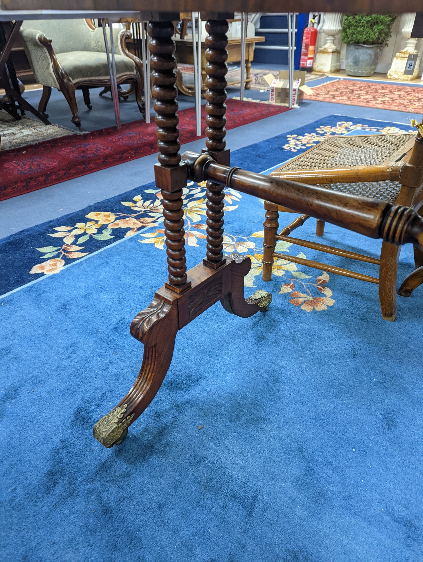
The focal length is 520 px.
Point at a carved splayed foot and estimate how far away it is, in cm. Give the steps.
Position in the image: (237, 290)
Edges: (233, 252), (250, 316)
Size in pixels = sqrt((250 - 233)^2 + (316 - 252)^2) = 66 px
Physical size ≈ 12.7 cm
Depth = focal length * physical size / size in pixels = 520 * 12.7 / 66 = 100.1 cm
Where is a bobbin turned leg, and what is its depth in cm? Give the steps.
Position in the image: (181, 283)
Edges: (120, 442), (177, 13)
Size in pixels = sqrt((177 - 120)^2 + (442 - 13)^2) = 433 px
Physical size ≈ 73.4 cm
Depth = focal length * physical size / size in pixels = 520 * 73.4 / 433 = 88.1 cm
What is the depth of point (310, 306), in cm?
111.5
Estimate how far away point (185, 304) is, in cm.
90.8
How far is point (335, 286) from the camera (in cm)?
116.8
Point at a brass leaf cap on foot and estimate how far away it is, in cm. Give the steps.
Position in the image: (112, 427)
Edges: (100, 442), (127, 404)
Size in pixels = sqrt((127 - 100)^2 + (442 - 404)^2) = 47 px
Physical size ≈ 7.9 cm
Depth = focal length * physical size / size in pixels = 520 * 7.9 / 47 = 87.4 cm
